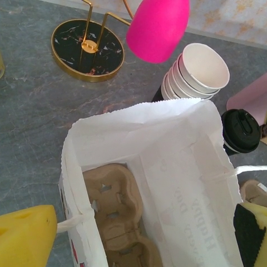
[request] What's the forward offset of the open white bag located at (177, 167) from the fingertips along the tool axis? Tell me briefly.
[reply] About 139 mm along the axis.
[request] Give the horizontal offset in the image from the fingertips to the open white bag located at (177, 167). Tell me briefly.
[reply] 38 mm to the right, roughly.
